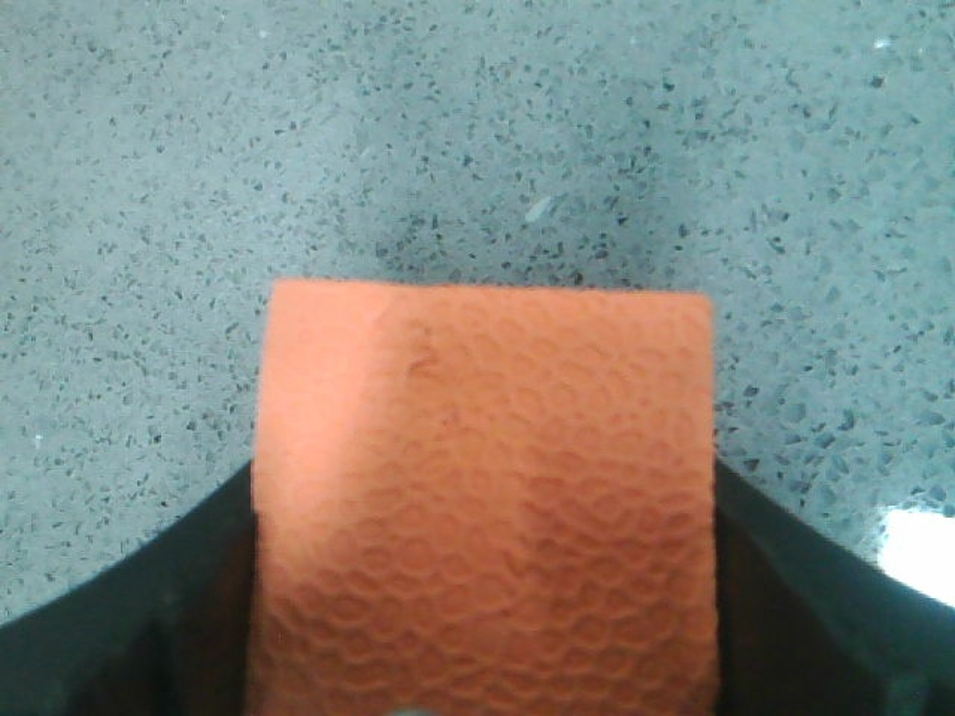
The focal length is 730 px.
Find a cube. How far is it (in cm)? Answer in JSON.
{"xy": [487, 492], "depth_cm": 8.8}
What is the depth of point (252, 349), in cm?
17.8
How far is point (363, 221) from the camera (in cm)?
17.7
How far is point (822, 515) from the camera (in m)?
0.137
